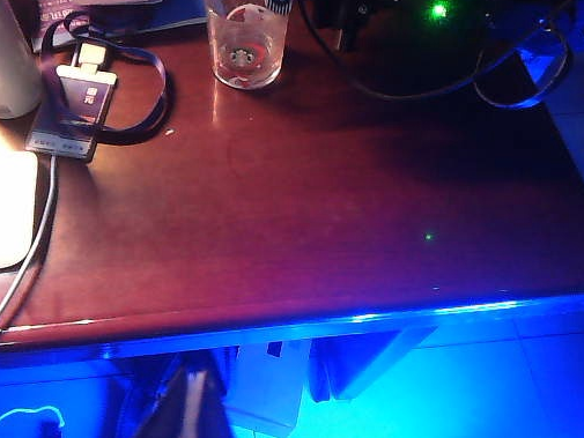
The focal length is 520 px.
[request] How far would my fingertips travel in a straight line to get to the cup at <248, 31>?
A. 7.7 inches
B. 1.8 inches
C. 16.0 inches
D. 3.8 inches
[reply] C. 16.0 inches
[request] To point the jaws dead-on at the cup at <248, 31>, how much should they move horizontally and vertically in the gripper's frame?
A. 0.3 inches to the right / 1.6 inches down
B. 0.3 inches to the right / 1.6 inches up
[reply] A. 0.3 inches to the right / 1.6 inches down
